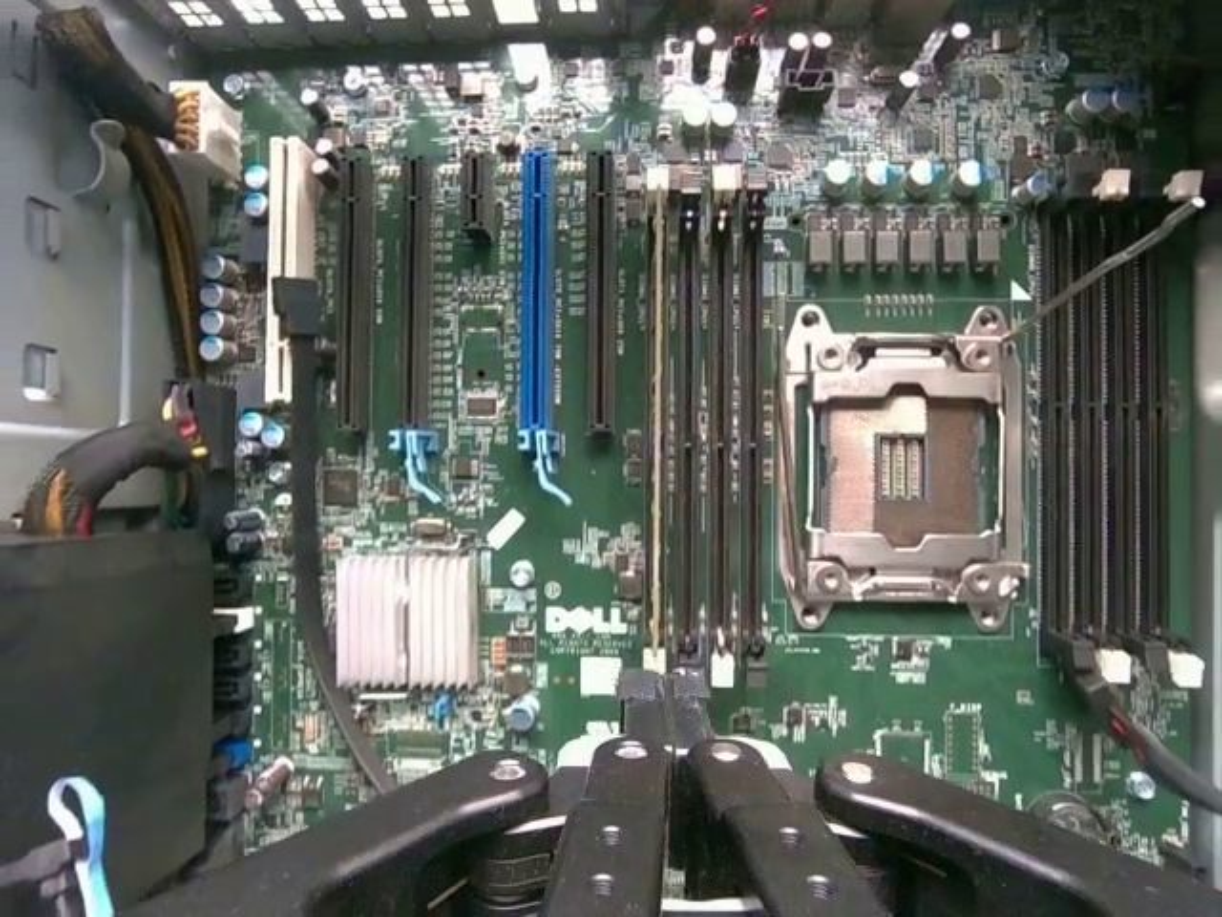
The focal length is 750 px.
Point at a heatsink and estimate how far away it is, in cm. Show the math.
Location: (405, 606)
Endpoints: (335, 618), (476, 618)
Apparent size = 476 - 335 = 141 px
Actual size ≈ 4.6 cm
Depth = focal length * actual size / apparent size = 750 * 4.6 / 141 = 24.5 cm
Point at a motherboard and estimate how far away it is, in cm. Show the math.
Location: (697, 390)
Endpoints: (242, 448), (1188, 428)
Apparent size = sqrt((1188 - 242)^2 + (448 - 428)^2) = 946 px
Actual size ≈ 30.5 cm
Depth = focal length * actual size / apparent size = 750 * 30.5 / 946 = 24.2 cm
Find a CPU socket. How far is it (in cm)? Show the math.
Location: (902, 425)
Endpoints: (903, 333), (903, 602)
Apparent size = 602 - 333 = 269 px
Actual size ≈ 8.5 cm
Depth = focal length * actual size / apparent size = 750 * 8.5 / 269 = 23.7 cm
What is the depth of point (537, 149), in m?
0.25
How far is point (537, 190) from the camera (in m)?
0.24
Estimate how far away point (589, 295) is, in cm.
24.2
